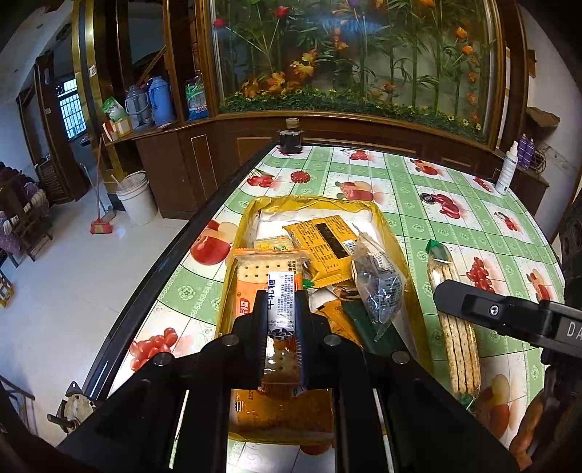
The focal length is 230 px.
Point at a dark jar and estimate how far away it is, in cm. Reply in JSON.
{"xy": [289, 139], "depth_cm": 54.1}
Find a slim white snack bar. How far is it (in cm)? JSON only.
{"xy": [279, 297], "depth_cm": 11.6}
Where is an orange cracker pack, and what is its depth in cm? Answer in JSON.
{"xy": [250, 287], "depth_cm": 18.3}
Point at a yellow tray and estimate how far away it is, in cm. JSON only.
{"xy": [385, 225], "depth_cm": 27.4}
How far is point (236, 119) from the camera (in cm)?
119.0
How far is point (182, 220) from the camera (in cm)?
164.8
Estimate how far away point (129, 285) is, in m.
1.193
